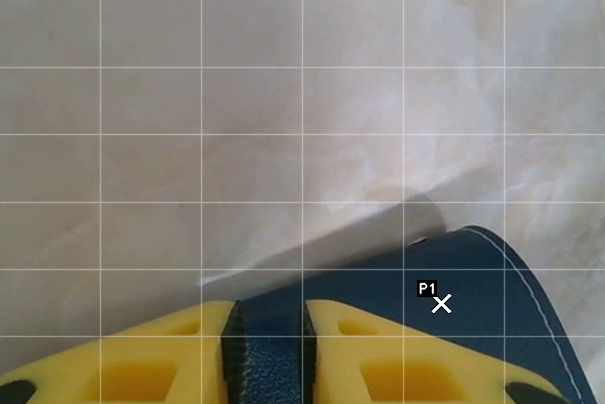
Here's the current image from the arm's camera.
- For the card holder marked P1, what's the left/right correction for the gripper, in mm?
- Maybe 34 mm to the right.
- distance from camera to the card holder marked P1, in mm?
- Looks like 107 mm.
